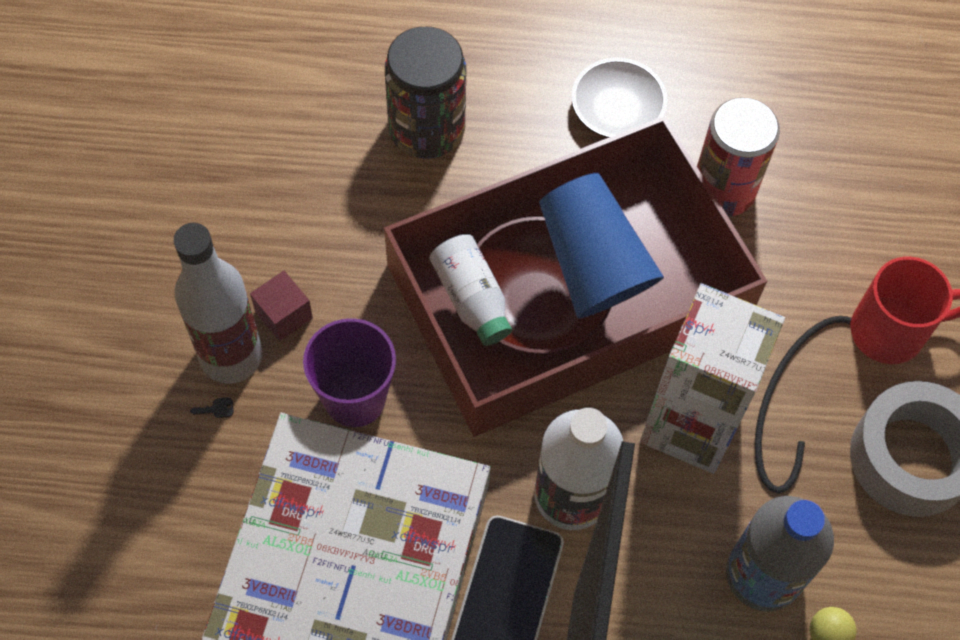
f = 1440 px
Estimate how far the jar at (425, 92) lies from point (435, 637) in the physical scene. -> Straight line: 0.51 m.
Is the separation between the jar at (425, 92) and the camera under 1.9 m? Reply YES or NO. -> YES.
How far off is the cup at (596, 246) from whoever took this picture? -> Estimated at 1.28 m.
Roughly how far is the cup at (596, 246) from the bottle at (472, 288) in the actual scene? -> Looks like 0.12 m.
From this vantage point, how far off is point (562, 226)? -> I'd estimate 1.30 m.
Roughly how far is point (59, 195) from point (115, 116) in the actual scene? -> Close to 0.10 m.
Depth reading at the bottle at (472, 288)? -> Roughly 1.31 m.
